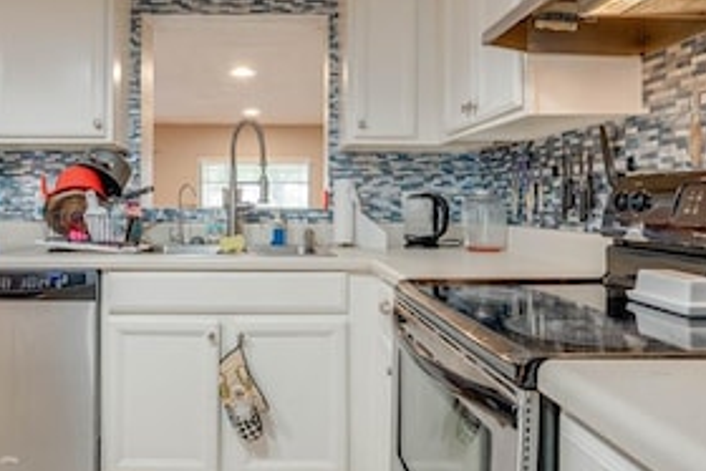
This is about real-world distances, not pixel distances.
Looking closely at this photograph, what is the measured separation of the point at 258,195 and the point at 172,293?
839 mm

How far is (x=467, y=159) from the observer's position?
113 inches

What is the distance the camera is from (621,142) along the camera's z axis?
6.35 feet

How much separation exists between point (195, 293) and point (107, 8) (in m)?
1.20

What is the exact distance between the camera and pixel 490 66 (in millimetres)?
1972

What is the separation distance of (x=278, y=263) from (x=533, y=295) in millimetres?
984

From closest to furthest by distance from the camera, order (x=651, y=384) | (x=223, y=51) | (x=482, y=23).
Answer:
(x=651, y=384), (x=482, y=23), (x=223, y=51)

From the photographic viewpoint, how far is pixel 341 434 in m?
2.22

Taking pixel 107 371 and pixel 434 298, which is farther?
pixel 107 371

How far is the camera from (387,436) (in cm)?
189

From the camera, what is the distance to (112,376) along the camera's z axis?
2.13 meters

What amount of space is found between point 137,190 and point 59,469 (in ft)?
3.65

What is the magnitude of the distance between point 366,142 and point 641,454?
2.01 meters

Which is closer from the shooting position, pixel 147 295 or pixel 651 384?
pixel 651 384

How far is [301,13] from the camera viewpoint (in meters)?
2.80

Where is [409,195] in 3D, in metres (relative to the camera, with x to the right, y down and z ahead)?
(0.22, -0.18, 2.79)

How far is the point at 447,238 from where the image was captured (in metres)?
2.86

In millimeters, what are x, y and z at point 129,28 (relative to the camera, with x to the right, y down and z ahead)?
(-999, -920, 2680)

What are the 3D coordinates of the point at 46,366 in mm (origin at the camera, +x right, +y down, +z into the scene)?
(-1047, 442, 2067)

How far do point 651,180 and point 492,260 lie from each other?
73 centimetres

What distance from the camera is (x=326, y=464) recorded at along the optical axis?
2213 millimetres

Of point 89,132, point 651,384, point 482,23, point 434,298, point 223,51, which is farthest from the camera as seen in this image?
point 223,51
